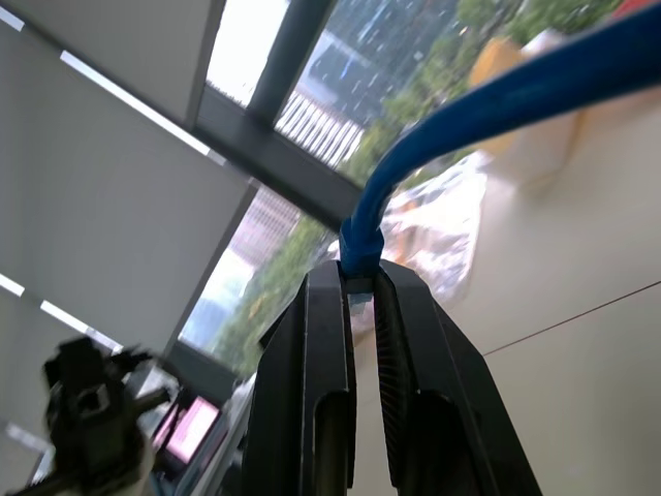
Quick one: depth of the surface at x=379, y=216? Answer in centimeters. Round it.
8

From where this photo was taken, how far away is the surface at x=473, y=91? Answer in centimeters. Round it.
6

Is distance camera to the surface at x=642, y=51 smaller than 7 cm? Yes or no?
yes

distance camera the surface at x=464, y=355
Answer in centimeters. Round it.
7

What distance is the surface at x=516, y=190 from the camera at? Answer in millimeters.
468

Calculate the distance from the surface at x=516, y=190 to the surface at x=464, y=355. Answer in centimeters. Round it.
46

